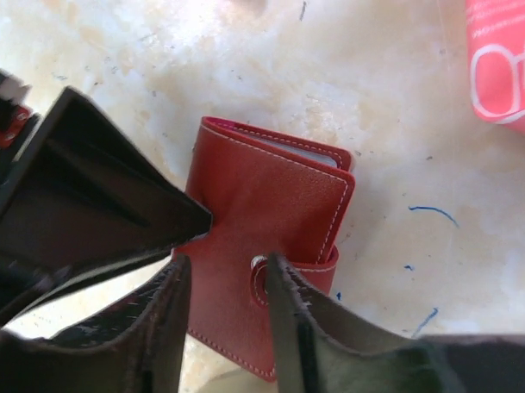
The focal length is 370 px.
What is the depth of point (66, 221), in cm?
12.0
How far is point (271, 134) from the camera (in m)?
0.173
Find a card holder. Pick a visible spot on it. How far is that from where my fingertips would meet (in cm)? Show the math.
Where the fingertips would meet: pixel (229, 261), depth ≈ 14.9 cm
Card holder: pixel (270, 178), depth ≈ 15.5 cm
Forward = object depth - fingertip depth = 15.5 - 14.9 = 0.6 cm
Right of the fingertips ≈ 1.7 cm
Down from the fingertips ≈ -3.3 cm
Total distance = √(forward² + right² + down²) = √(0.6² + 1.7² + (-3.3)²) = 3.8 cm
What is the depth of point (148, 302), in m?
0.093
